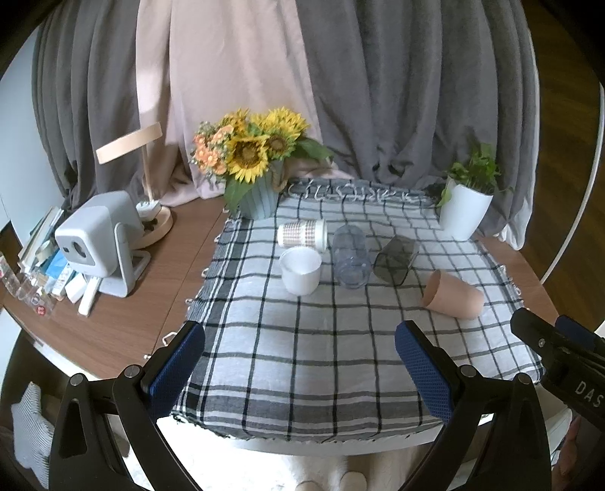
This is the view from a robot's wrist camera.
Q: I need to know which of the surface at [412, 155] and the surface at [349, 375] is farther from the camera.
A: the surface at [412, 155]
Q: In this picture, how far from the camera is the surface at [236, 304]?
A: 384 millimeters
Q: Which is the closer of the two, the surface at [437, 362] or the surface at [127, 304]?
A: the surface at [437, 362]
Q: How far into the scene is the surface at [415, 153], counting from the camera?
A: 533 millimeters
Q: Give me the range from the camera to the surface at [363, 311].
A: 376 millimeters
